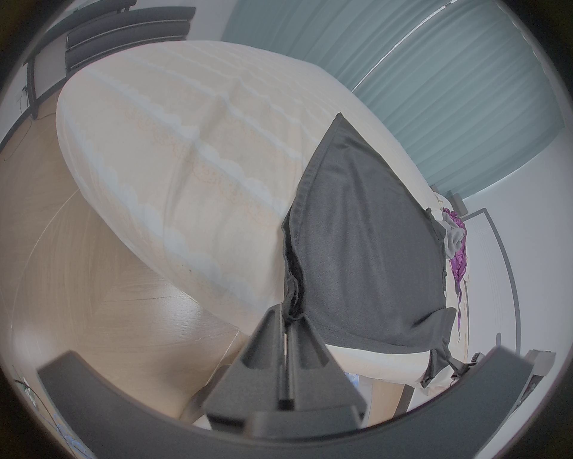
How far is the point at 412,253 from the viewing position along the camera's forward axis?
24.8 centimetres

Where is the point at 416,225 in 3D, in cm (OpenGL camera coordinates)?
(31.6, 1.1, -31.0)

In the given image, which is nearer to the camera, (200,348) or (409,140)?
(200,348)

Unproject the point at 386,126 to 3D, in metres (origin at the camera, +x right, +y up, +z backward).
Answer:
(0.970, 0.991, -1.160)

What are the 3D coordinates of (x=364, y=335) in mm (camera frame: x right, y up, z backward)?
(84, -113, -135)

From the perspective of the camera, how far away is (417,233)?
0.975 ft

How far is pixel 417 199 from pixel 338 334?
0.608 m

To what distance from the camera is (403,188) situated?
0.349 m

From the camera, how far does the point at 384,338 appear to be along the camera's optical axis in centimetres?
14.7

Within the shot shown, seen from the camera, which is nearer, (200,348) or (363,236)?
(363,236)

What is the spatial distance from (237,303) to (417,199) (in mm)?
642

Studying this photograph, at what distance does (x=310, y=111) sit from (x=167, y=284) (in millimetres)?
574

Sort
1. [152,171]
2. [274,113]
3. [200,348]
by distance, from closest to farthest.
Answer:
[152,171], [274,113], [200,348]

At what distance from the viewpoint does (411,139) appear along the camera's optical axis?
1118mm

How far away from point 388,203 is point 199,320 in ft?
1.878

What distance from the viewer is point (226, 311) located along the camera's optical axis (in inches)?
4.44

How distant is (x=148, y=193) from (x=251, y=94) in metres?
0.209

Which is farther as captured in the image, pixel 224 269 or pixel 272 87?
pixel 272 87

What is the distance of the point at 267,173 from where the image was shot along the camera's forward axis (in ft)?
0.467

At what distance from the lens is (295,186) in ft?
0.507

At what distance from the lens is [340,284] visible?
0.139 metres

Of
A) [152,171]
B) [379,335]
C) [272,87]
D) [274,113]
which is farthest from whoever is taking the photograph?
[272,87]

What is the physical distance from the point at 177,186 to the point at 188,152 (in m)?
0.034
